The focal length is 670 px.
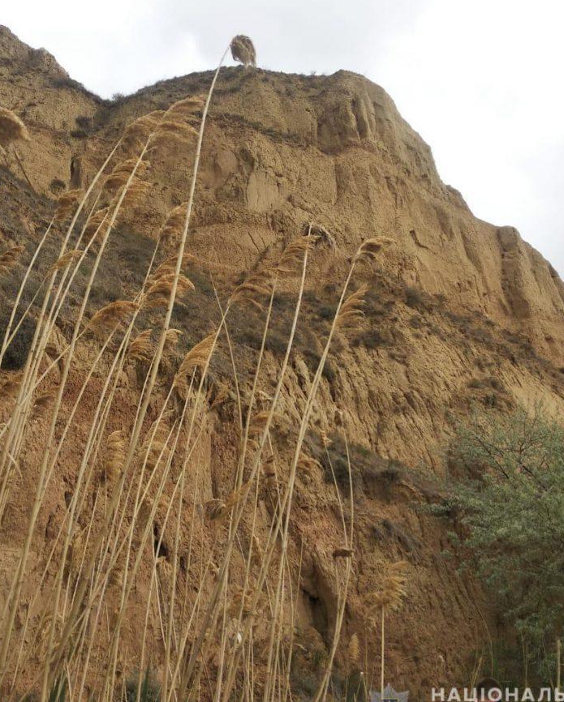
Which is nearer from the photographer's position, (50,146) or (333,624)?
(333,624)

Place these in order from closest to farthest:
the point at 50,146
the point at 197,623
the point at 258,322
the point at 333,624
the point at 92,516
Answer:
the point at 92,516, the point at 197,623, the point at 333,624, the point at 258,322, the point at 50,146

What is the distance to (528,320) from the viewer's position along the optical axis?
25.0 m

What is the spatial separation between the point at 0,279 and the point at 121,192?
372 inches

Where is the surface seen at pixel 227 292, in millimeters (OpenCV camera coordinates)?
(-1586, -1725, 19625)

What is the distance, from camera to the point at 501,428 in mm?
14604

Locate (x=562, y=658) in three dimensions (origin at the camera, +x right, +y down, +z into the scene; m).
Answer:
(3.79, 4.15, 9.06)

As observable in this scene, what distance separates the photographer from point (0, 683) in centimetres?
184

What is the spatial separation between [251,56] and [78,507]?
31686mm

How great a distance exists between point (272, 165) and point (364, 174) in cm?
358

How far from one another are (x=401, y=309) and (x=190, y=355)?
18124 mm

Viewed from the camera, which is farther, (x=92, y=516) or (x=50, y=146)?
(x=50, y=146)

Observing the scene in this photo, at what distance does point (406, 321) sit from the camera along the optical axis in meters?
19.9

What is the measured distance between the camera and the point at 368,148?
26310 millimetres

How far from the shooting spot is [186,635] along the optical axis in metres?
2.68

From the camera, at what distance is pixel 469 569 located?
11716mm

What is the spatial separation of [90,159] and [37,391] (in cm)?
2110

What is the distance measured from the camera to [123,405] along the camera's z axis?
32.5 feet

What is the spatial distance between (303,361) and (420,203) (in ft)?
44.3

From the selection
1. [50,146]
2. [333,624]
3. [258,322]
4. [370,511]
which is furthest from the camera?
[50,146]

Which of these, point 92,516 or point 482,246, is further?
point 482,246

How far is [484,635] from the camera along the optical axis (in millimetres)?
10915

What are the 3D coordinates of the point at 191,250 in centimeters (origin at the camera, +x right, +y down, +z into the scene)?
(-285, -317, 2105)
